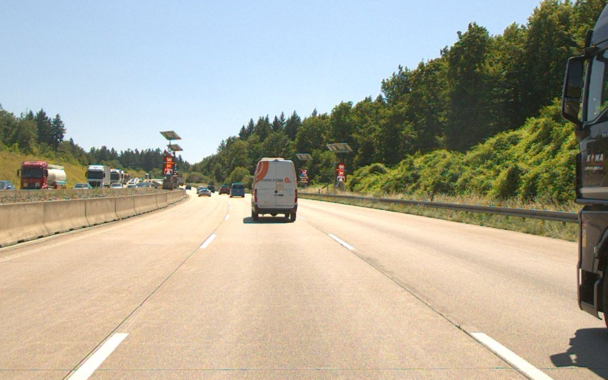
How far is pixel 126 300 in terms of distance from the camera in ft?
35.9

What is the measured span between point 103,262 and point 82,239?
7.42 meters

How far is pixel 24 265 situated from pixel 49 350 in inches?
338

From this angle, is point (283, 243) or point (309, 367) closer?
point (309, 367)

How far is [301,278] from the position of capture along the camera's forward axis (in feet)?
44.7

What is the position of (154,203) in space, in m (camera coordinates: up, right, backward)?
(-0.85, -9.75, -52.56)

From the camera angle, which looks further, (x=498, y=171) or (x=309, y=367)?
(x=498, y=171)

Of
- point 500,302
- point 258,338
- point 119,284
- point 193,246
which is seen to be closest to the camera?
point 258,338

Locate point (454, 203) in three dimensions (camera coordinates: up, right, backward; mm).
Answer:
(-741, 8326, -44799)

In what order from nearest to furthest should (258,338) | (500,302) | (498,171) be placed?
(258,338), (500,302), (498,171)

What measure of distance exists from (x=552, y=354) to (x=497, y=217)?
2642cm

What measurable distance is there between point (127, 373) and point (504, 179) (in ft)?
122

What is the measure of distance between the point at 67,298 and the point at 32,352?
3.56 meters

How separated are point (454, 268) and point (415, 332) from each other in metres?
7.10

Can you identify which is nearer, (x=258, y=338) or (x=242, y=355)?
(x=242, y=355)

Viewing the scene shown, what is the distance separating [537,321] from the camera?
9.33 m

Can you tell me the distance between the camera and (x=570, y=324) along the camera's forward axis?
9106 millimetres

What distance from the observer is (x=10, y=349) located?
24.7ft

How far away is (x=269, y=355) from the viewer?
7333 mm

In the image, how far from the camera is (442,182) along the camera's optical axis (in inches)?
2170

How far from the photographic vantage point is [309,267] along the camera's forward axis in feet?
50.7

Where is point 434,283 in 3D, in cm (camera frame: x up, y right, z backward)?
(-142, 209, -1295)

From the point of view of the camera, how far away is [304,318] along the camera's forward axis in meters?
9.46
